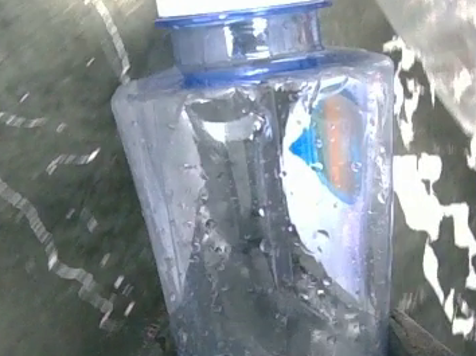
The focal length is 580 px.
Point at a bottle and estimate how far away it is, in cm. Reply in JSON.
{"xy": [256, 129], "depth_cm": 10.2}
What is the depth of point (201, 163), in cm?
10.6
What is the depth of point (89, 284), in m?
0.169
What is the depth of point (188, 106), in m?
0.102
